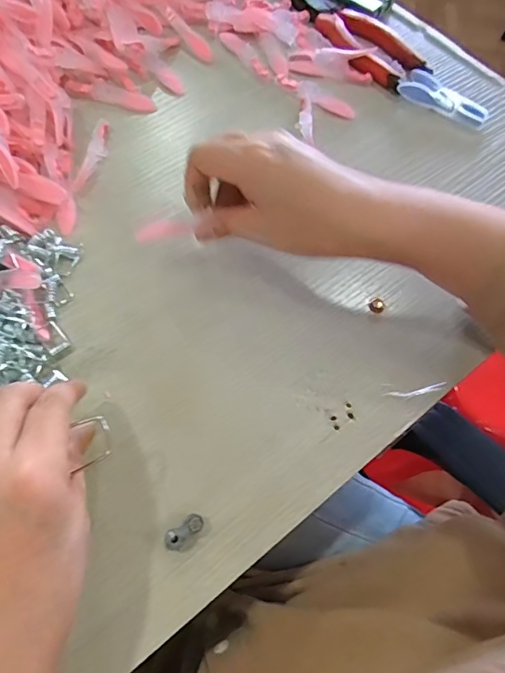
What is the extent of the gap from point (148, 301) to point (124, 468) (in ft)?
0.39

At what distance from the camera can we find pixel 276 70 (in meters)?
0.44

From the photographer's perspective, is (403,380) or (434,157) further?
(434,157)

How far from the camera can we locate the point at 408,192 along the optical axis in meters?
0.26

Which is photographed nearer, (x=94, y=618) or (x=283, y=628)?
(x=94, y=618)

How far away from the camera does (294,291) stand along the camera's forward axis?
341mm

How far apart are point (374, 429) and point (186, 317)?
14.5 centimetres

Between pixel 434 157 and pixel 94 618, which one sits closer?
pixel 94 618

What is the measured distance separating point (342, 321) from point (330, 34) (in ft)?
0.98

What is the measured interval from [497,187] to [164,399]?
1.034 feet

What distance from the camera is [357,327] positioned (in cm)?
33.1

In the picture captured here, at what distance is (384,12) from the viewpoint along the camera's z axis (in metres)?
0.48

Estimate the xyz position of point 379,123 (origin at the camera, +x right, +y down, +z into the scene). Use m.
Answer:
(0.109, -0.183, 0.417)

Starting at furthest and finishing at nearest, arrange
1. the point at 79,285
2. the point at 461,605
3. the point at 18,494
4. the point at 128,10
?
the point at 128,10 > the point at 79,285 > the point at 461,605 > the point at 18,494

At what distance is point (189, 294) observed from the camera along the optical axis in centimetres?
33.7

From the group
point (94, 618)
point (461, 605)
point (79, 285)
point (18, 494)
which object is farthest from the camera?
point (79, 285)

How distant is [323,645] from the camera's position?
0.923 ft

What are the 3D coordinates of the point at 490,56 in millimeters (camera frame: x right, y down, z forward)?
(903, -1060, 1856)

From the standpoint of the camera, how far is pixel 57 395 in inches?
9.22

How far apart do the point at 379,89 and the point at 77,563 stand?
0.44 m

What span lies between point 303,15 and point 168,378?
0.39 meters

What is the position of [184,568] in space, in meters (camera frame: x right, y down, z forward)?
(-0.038, 0.129, 0.260)

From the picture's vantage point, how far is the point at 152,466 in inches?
11.18
